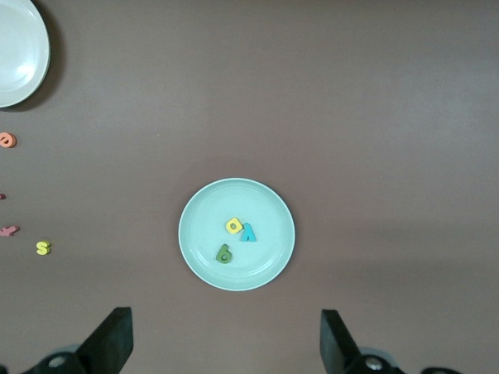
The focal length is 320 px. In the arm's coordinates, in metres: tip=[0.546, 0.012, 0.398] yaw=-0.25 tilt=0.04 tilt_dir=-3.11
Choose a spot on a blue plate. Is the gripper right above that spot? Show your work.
Blue plate: at (247, 200)
Where the gripper would land: (251, 205)
Gap right in the picture ≈ -0.007 m
Gap up in the picture ≈ 0.008 m
Picture right, in the arm's axes = (cos(yaw), sin(yaw)) = (cos(-0.25), sin(-0.25)) = (0.969, -0.247)
Picture up, in the arm's axes = (-sin(yaw), cos(yaw)) = (0.247, 0.969)
Move = gap right * picture right + gap up * picture up = -0.007 * (0.969, -0.247) + 0.008 * (0.247, 0.969) = (-0.005, 0.009) m
New position = tip + move = (0.546, 0.012) + (-0.005, 0.009) = (0.541, 0.021) m
Distance to move = sqrt((-0.005)^2 + 0.009^2) = 0.010 m
Lined up (within 0.02 m)? 0.010 < 0.02, so yes
